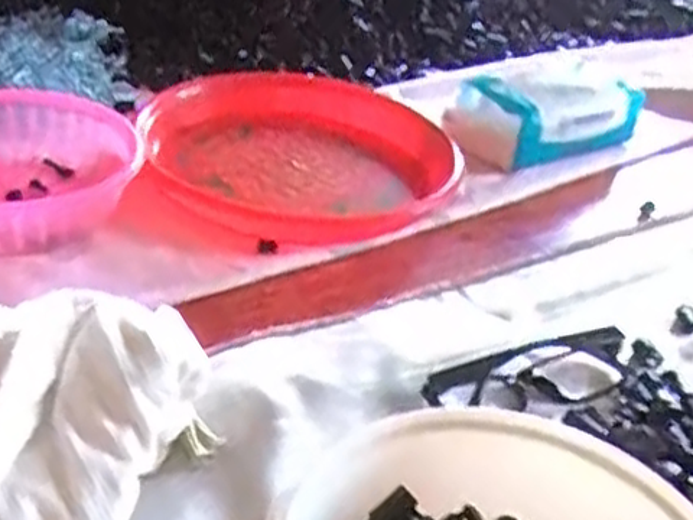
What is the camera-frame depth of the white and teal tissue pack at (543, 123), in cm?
78.8
